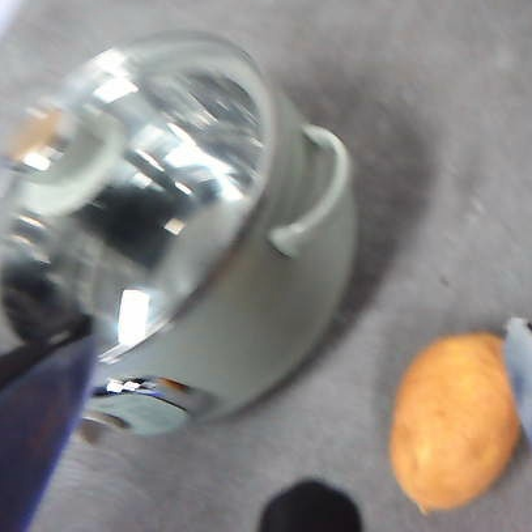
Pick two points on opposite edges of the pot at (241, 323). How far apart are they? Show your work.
Real size ≈ 21.5 cm
Opposite edges: (22, 120), (294, 369)
Size in pixels = √((294 − 22)² + (369 − 120)²) = 369 px
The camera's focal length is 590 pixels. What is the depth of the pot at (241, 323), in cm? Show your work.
Depth = focal length × real size ÷ size in pixels = 590 × 21.5 ÷ 369 = 34.4 cm
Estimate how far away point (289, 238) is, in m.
0.302
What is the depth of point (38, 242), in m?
0.431
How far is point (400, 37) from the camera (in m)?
0.501
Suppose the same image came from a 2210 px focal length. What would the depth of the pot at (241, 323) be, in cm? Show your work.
Depth = focal length × real size ÷ size in pixels = 2210 × 21.5 ÷ 369 = 128.8 cm
